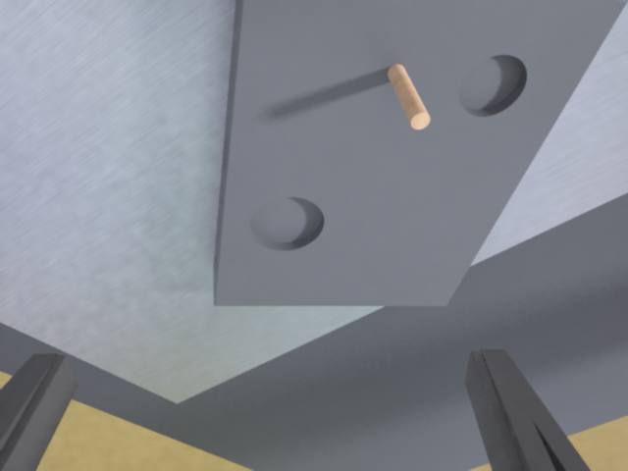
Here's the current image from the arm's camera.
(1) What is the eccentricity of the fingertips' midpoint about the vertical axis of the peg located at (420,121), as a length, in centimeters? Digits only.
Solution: 5
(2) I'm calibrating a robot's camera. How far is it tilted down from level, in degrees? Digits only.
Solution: 43
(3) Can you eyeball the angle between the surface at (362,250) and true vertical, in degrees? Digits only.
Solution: 90
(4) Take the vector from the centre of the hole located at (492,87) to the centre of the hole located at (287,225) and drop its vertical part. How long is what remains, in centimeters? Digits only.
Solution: 8
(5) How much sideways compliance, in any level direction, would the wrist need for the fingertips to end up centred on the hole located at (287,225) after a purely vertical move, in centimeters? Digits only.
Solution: 5
